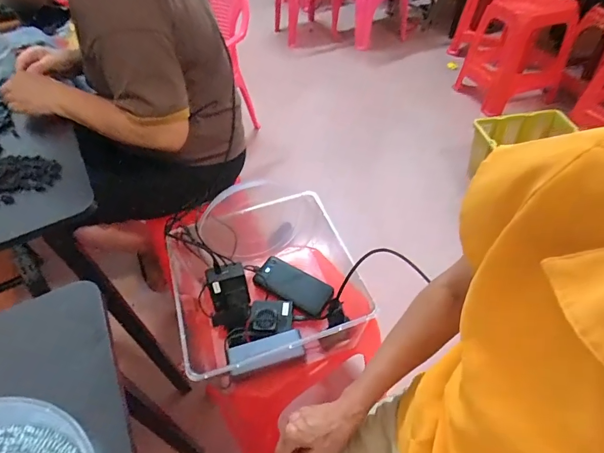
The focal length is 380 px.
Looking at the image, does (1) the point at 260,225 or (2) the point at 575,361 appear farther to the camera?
(1) the point at 260,225

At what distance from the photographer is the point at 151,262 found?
1.164m

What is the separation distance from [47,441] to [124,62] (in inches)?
20.92

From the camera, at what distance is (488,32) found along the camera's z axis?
233.9 cm

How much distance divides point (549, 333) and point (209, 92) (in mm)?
722

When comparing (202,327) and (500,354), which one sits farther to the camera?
(202,327)

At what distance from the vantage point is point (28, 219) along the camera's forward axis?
0.572 m

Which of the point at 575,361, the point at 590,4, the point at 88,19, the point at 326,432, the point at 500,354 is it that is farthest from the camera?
the point at 590,4

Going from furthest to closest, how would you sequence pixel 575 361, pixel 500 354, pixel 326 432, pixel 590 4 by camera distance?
1. pixel 590 4
2. pixel 326 432
3. pixel 500 354
4. pixel 575 361

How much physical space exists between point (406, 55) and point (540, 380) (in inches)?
99.40

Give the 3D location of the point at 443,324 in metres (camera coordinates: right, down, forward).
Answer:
(0.165, 0.115, 0.447)

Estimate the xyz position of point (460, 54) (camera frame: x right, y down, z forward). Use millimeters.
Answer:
(1037, -1126, 2500)

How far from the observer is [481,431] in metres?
0.275

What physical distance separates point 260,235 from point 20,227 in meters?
0.409

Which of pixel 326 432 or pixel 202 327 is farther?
pixel 202 327

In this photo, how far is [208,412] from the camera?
1.031 m

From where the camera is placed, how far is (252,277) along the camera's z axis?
0.774 metres

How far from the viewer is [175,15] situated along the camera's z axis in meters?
0.685

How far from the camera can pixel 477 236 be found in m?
0.278

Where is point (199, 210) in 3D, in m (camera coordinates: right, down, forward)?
(-0.248, -0.040, 0.927)

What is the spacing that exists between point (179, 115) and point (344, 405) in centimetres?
56.1

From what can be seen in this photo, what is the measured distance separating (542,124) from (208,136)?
1417 millimetres

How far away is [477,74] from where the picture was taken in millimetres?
2216
